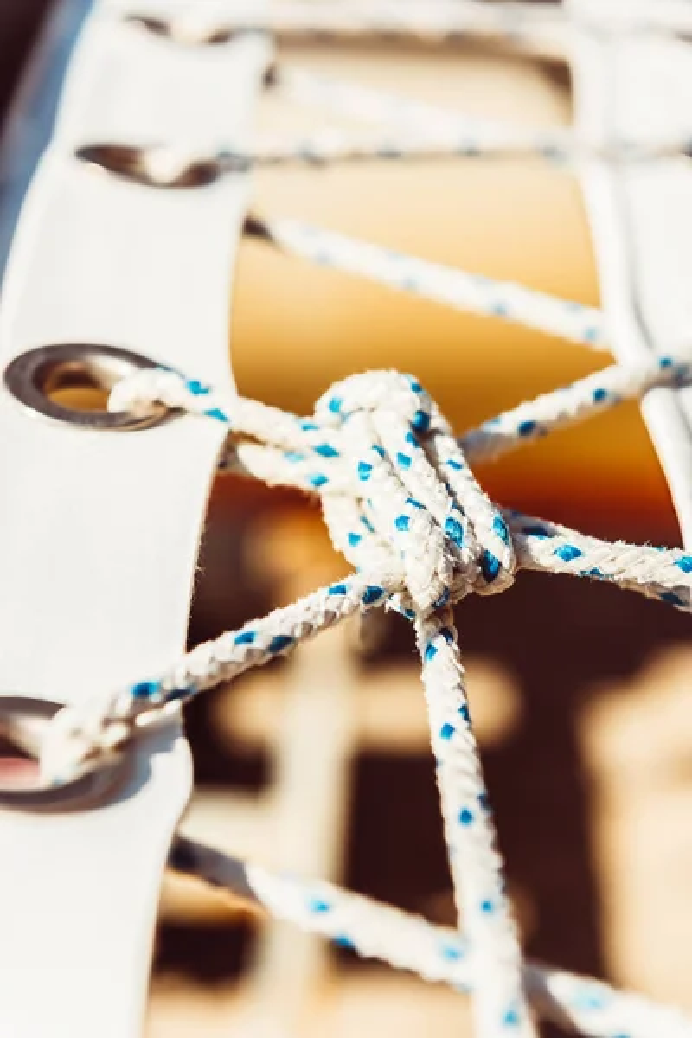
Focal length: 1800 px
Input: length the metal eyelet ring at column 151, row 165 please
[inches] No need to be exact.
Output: 1 inch, roughly.
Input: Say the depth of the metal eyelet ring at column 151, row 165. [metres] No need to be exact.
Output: Somewhere near 0.31 metres.
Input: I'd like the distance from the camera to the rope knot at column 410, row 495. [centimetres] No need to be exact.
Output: About 25 centimetres from the camera.
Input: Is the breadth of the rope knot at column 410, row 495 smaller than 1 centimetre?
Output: nope
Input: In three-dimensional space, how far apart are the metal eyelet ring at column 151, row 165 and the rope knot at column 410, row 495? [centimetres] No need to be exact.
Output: 9 centimetres
